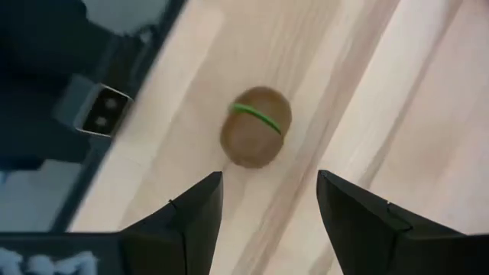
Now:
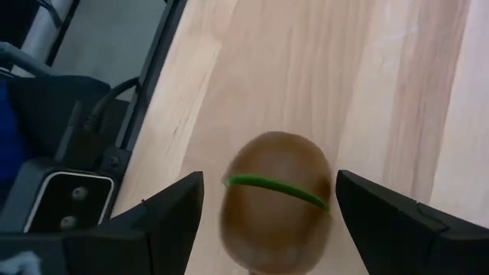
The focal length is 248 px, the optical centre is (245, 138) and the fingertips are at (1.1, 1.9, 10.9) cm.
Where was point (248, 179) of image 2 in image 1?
[246, 109]
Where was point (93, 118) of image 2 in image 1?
[123, 52]
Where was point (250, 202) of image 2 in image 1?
[245, 123]
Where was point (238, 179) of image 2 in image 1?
[240, 107]
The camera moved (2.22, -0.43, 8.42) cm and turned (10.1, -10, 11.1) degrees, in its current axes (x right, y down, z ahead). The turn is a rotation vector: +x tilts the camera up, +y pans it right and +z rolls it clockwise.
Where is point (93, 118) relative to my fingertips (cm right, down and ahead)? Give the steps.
Same point in image 1: (123, 52)
Lens distortion: small
Corrected for the turn = (123, 52) rotated by (-10.1, 10, -11.1) degrees = (167, 121)
Shift in x = 167 - 93 = 74 px
Pixels from centre = 167 - 245 = -78 px
Depth = (focal length · move right - pixels from centre · move ahead) / shift = (248 · 2.22 - (-78) · 8.42) / 74 = (550.56 - (-656.76)) / 74 = 1207.32 / 74 = 16.3 cm
Right of the camera = (x - centre x) · depth / focal length = (93 - 245) · 16.3 / 248 = -10.0 cm
Down from the camera = (y - centre y) · depth / focal length = (118 - 138) · 16.3 / 248 = -1.3 cm
From the fingertips = (right, down, depth) - fingertips = (-10.0, -1.3, 16.3) - (1.1, 1.9, 10.9) = (-11.1, -3.2, 5.4) cm
Would the fingertips close on that exact spot? no
